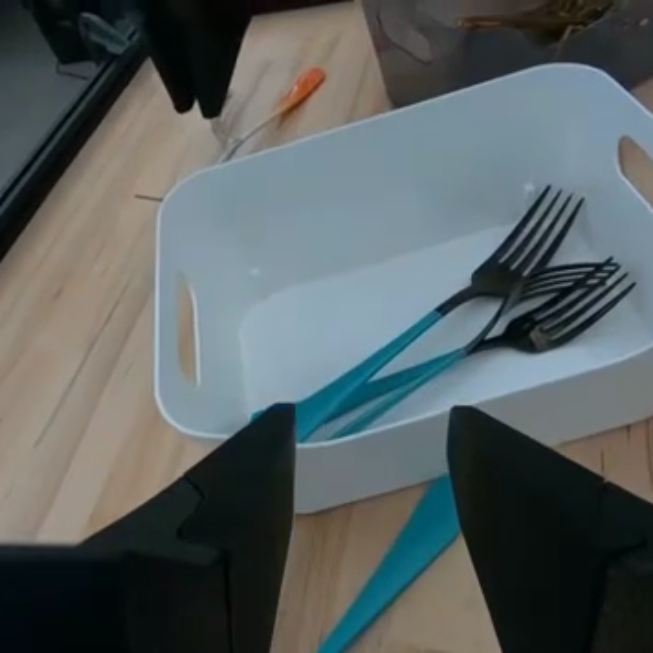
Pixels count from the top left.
Gripper-to-white tray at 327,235 alignment offset, please. (in cm)

1.1 cm to the left, then 0.1 cm up

does the gripper's pointing line pass within 5 cm of the blue handle at 428,532

No

From the fingertips, how far forward (along the gripper axis) is the blue handle at 428,532, in cm?

8.6 cm

How far past the fingertips, in the pointing direction, is the white tray, in cm?

19.9 cm

